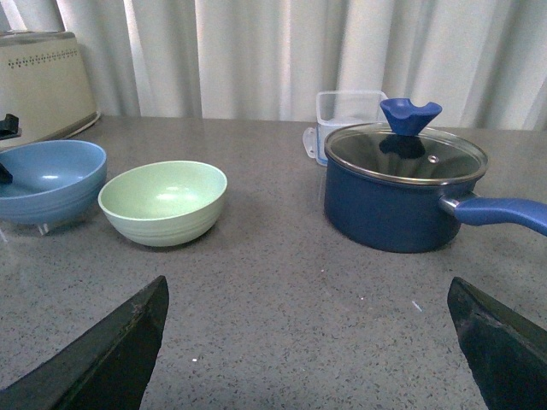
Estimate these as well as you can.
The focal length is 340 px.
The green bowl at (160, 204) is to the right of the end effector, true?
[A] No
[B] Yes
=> [A]
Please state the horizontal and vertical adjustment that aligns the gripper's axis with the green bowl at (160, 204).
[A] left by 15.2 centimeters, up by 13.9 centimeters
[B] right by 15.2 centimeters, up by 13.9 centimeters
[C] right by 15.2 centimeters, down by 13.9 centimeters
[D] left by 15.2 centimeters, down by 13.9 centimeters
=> [D]
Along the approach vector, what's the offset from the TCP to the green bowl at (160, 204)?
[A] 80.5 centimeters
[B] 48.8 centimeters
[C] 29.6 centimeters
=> [C]
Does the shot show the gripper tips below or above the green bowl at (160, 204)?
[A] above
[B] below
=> [B]
